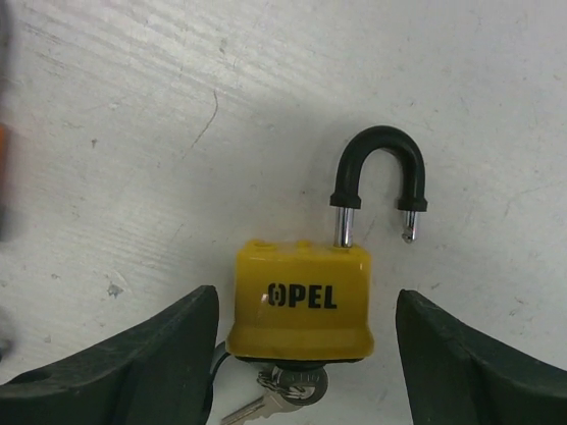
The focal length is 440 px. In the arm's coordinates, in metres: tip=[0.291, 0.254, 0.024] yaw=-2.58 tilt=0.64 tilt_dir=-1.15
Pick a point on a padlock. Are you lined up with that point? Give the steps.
Padlock: at (301, 282)
Where the gripper would land, going straight down: (306, 298)
Error right in the picture ≈ -0.002 m
Error up in the picture ≈ 0.008 m
Picture right, in the arm's axes = (cos(yaw), sin(yaw)) = (cos(-2.58), sin(-2.58)) = (-0.846, -0.533)
Picture up, in the arm's axes = (-sin(yaw), cos(yaw)) = (0.533, -0.846)
Move = error right × picture right + error up × picture up = -0.002 × (-0.846, -0.533) + 0.008 × (0.533, -0.846) = (0.006, -0.006) m
Target = tip + move = (0.291, 0.254) + (0.006, -0.006) = (0.297, 0.248) m
Length of the move = √(0.006² + (-0.006)²) = 0.008 m
Lined up (within 0.02 m)? 0.008 < 0.02, so yes
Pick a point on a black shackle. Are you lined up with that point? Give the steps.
Black shackle: at (385, 138)
Where the gripper would land, going straight down: (306, 298)
Error right in the picture ≈ 0.029 m
Error up in the picture ≈ 0.053 m
Picture right, in the arm's axes = (cos(yaw), sin(yaw)) = (cos(-2.58), sin(-2.58)) = (-0.846, -0.533)
Picture up, in the arm's axes = (-sin(yaw), cos(yaw)) = (0.533, -0.846)
Move = error right × picture right + error up × picture up = 0.029 × (-0.846, -0.533) + 0.053 × (0.533, -0.846) = (0.004, -0.060) m
Target = tip + move = (0.291, 0.254) + (0.004, -0.060) = (0.295, 0.194) m
Length of the move = √(0.004² + (-0.060)²) = 0.060 m
Lined up (within 0.02 m)? 0.060 ≥ 0.02, so no
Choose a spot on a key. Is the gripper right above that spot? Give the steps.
Key: at (271, 405)
Where the gripper would land, going straight down: (306, 298)
Error right in the picture ≈ -0.012 m
Error up in the picture ≈ -0.051 m
Picture right, in the arm's axes = (cos(yaw), sin(yaw)) = (cos(-2.58), sin(-2.58)) = (-0.846, -0.533)
Picture up, in the arm's axes = (-sin(yaw), cos(yaw)) = (0.533, -0.846)
Move = error right × picture right + error up × picture up = -0.012 × (-0.846, -0.533) + (-0.051) × (0.533, -0.846) = (-0.017, 0.050) m
Target = tip + move = (0.291, 0.254) + (-0.017, 0.050) = (0.274, 0.304) m
Length of the move = √((-0.017)² + 0.050²) = 0.053 m
Lined up (within 0.02 m)? 0.053 ≥ 0.02, so no
